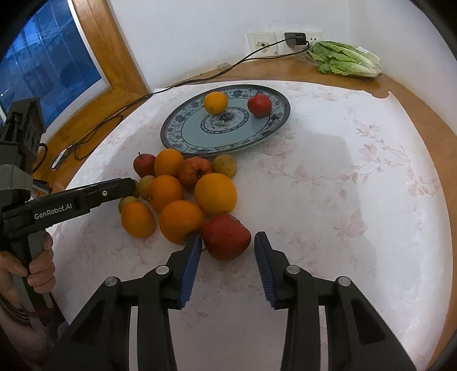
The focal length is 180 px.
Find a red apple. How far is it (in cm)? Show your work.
Position in the image: (227, 241)
Opposite edges: (208, 221), (241, 254)
Span in the image = sqrt((241 - 208)^2 + (254 - 221)^2) = 47 px
Physical span: about 3.0 cm
Depth = focal length * physical span / span in the image = 180 * 3.0 / 47 = 11.5 cm
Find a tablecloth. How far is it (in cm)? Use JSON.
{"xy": [343, 185], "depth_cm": 13.5}
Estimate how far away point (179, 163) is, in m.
0.16
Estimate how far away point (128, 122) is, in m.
0.33
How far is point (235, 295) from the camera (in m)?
0.11
